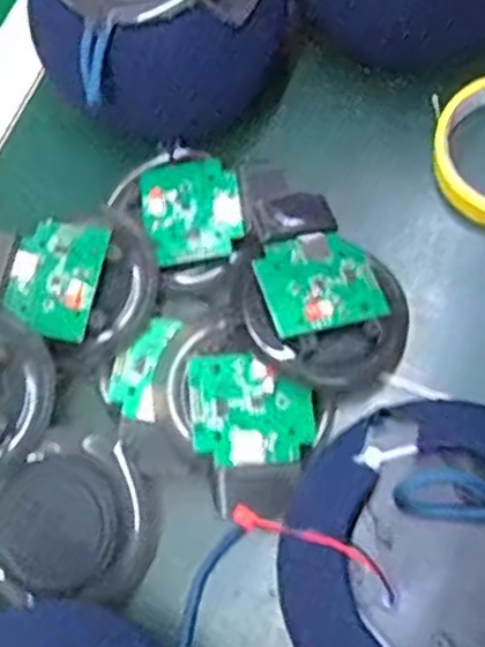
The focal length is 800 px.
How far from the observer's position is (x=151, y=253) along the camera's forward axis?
0.435 metres

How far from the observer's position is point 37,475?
404 mm

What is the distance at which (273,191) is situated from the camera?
0.438 meters

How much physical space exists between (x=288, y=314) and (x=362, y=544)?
0.122 meters

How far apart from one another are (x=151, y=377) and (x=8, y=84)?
18.7cm

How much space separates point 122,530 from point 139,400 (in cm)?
6.3

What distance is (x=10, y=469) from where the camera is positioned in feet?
1.333

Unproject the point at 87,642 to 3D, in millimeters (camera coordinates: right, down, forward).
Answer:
(-62, 130, 342)

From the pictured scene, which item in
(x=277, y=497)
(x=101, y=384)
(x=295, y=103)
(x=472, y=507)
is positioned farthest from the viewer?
(x=295, y=103)

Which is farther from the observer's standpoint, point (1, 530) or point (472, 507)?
point (1, 530)

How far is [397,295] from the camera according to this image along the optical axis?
1.403 ft

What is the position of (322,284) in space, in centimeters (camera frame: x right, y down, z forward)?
(4.1, -2.0, 40.6)

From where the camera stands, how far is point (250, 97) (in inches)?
18.32

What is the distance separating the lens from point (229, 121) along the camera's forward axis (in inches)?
18.38

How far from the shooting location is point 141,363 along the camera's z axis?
1.383ft

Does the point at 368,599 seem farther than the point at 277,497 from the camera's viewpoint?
No

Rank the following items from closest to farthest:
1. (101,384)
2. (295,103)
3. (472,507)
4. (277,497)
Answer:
(472,507) < (277,497) < (101,384) < (295,103)

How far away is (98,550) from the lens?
15.47 inches

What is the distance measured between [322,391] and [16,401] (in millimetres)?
150

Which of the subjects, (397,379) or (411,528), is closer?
(411,528)

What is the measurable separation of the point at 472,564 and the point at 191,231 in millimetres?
225

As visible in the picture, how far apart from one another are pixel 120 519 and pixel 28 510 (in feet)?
0.154

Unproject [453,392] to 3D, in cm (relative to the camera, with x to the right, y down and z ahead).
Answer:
(11.1, 3.6, 41.4)
